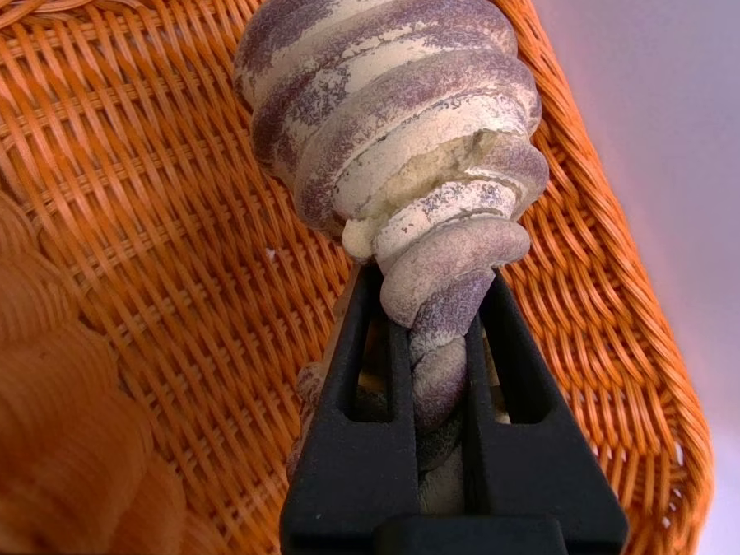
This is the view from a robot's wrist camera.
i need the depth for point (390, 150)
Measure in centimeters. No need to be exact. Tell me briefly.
The camera sees point (390, 150) at a depth of 9 centimeters.

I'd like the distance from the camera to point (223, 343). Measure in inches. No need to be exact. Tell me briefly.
In camera coordinates, point (223, 343) has a depth of 8 inches.

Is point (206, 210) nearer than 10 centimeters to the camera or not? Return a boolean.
False

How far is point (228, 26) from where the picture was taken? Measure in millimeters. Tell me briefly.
The depth of point (228, 26) is 201 millimeters.

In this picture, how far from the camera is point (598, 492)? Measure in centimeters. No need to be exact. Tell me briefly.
From the viewpoint of this photo, point (598, 492) is 7 centimeters away.

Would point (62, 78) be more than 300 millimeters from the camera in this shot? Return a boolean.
False

